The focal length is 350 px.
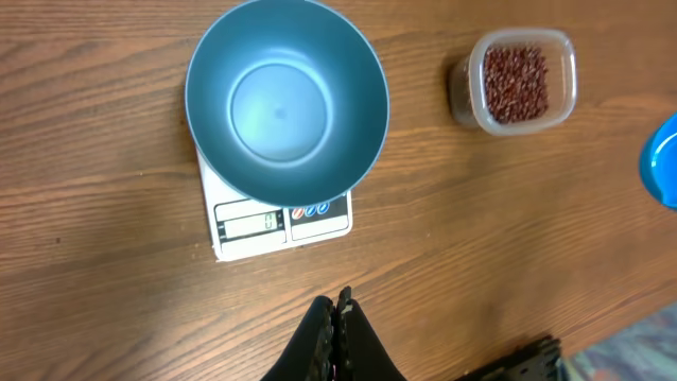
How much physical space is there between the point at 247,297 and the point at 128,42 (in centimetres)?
27.6

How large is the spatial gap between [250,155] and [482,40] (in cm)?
28.0

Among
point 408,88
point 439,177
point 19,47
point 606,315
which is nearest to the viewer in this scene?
point 19,47

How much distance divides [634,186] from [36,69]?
0.863 meters

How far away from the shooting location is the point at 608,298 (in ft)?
2.035

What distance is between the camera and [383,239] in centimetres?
43.4

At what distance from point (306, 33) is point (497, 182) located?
1.131ft

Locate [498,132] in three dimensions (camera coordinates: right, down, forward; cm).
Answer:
(18.5, -6.8, 39.8)

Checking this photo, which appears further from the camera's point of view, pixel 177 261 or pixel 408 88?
pixel 408 88

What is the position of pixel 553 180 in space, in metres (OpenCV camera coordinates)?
(0.338, -0.015, 0.538)

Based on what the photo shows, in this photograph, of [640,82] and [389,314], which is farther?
[640,82]

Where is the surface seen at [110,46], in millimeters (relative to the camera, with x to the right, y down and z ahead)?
(-206, -130, 310)

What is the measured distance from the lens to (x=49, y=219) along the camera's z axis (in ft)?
0.999

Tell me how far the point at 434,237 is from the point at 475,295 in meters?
0.121

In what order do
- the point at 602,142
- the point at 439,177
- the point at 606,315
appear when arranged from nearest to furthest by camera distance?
the point at 439,177 → the point at 602,142 → the point at 606,315

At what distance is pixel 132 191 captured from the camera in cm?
32.6

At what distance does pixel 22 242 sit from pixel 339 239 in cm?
29.9

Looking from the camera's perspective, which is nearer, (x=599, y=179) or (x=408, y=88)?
(x=408, y=88)

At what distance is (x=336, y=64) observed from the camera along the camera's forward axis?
32.3cm

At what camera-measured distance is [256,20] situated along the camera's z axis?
274mm

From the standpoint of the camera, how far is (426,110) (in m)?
0.439

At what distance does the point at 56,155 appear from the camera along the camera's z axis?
30.2cm

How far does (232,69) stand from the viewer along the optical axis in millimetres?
305
